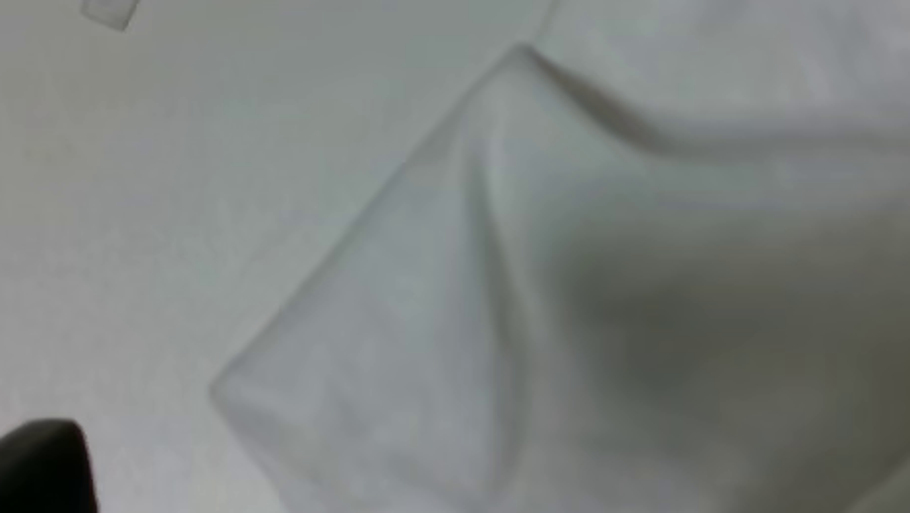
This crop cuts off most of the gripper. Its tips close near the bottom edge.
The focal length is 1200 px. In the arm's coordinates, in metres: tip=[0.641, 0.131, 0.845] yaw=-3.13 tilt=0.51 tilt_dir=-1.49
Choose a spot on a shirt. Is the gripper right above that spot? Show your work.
Shirt: at (730, 276)
Where the gripper would land: (579, 417)
Error right in the image: about 0.028 m
Error up in the image: about 0.026 m
Image right, in the arm's axes = (cos(yaw), sin(yaw)) = (cos(-3.13), sin(-3.13)) = (-1.000, -0.012)
Image up, in the arm's axes = (-sin(yaw), cos(yaw)) = (0.012, -1.000)
Move = error right * image right + error up * image up = 0.028 * (-1.000, -0.012) + 0.026 * (0.012, -1.000) = (-0.028, -0.026) m
New position = tip + move = (0.641, 0.131) + (-0.028, -0.026) = (0.613, 0.105) m
Distance to move = sqrt((-0.028)^2 + (-0.026)^2) = 0.038 m
Lined up (within 0.02 m)? 0.038 >= 0.02, so no
